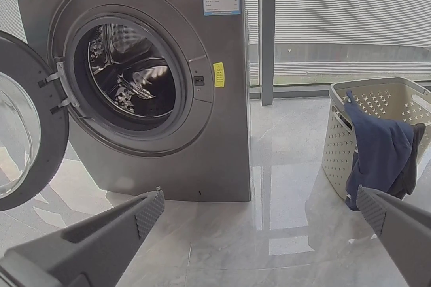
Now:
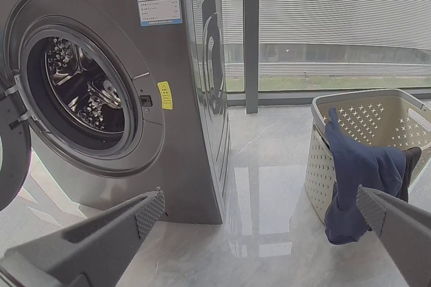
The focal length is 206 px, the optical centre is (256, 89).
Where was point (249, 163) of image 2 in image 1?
[268, 148]
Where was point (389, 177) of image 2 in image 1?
[401, 144]
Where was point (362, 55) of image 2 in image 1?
[367, 51]
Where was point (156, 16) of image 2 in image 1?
[218, 8]
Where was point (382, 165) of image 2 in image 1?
[394, 134]
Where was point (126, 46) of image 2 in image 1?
[187, 33]
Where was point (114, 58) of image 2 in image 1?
[172, 43]
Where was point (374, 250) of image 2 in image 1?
hidden
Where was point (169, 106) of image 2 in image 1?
[221, 84]
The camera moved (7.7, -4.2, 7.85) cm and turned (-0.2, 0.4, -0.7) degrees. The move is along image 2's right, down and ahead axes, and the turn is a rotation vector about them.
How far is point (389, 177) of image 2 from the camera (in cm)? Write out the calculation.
Match in image 1: (401, 144)
Lens distortion: too large to triangulate
Depth ≈ 35.6 cm
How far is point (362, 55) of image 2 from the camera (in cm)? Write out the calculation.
Match in image 1: (367, 51)
Lens distortion: too large to triangulate
Depth ≈ 118.3 cm
